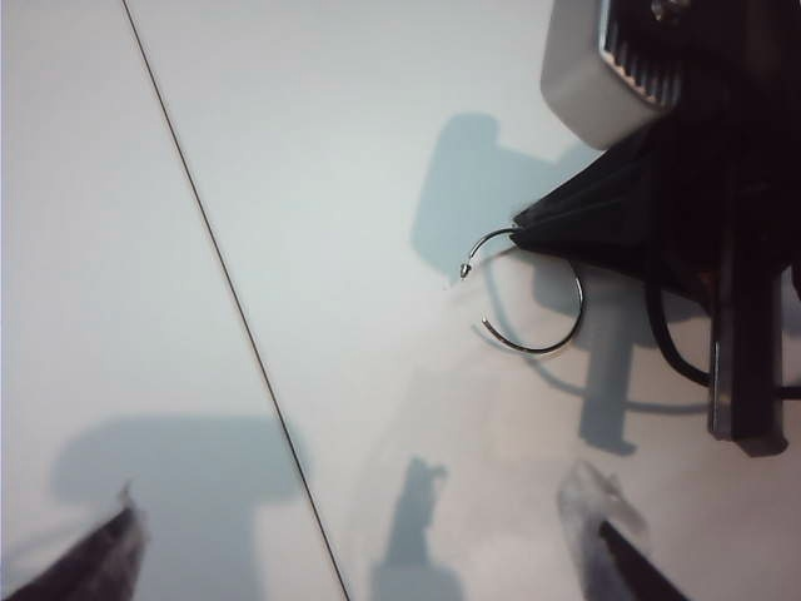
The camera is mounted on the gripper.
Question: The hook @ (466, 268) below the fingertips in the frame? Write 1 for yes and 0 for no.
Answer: 0

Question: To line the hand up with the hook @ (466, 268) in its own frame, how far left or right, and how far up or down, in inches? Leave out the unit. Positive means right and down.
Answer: 1.2, 1.1

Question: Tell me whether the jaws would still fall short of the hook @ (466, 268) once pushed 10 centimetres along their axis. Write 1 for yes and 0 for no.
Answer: 1

